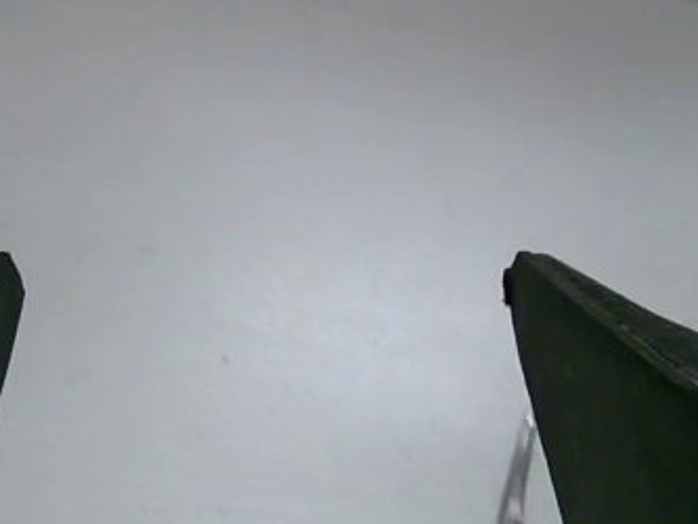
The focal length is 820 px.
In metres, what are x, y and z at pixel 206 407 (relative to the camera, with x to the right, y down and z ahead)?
(-0.083, 0.084, 0.482)

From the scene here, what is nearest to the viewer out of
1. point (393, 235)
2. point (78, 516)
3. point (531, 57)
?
point (78, 516)

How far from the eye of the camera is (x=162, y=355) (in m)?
0.481

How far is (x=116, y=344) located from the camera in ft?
1.559

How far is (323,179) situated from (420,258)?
0.268 ft

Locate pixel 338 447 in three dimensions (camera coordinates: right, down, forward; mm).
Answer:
(-7, 109, 500)

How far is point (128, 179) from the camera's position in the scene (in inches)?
19.67

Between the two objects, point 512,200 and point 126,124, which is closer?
point 126,124

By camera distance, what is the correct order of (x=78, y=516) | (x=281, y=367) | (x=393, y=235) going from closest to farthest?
(x=78, y=516), (x=281, y=367), (x=393, y=235)

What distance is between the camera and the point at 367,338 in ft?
1.707

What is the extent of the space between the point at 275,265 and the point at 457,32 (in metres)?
0.227

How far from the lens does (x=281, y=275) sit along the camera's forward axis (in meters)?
0.514

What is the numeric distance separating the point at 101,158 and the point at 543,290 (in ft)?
1.350

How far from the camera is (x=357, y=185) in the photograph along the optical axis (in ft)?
1.783

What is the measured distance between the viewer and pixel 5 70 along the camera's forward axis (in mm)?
492

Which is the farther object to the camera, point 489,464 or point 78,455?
point 489,464

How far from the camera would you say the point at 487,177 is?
57.3cm

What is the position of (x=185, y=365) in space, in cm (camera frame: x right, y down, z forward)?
(-9.6, 6.0, 48.4)

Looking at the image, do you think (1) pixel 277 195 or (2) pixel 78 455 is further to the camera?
(1) pixel 277 195

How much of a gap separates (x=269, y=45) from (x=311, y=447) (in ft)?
0.867

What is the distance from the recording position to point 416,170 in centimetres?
55.9

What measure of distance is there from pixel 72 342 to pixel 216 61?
0.672ft
